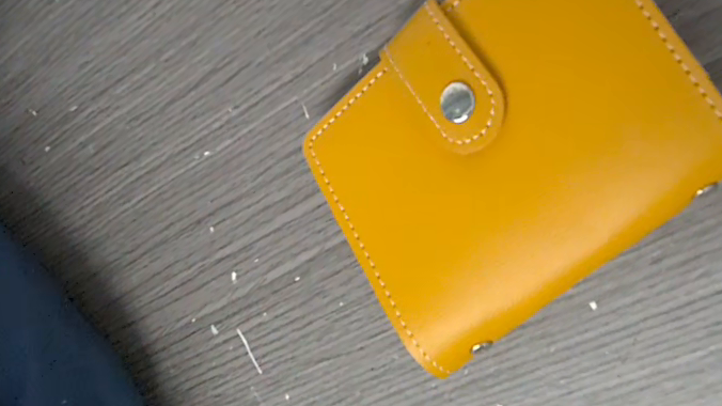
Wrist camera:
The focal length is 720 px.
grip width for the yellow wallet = 10.4 cm
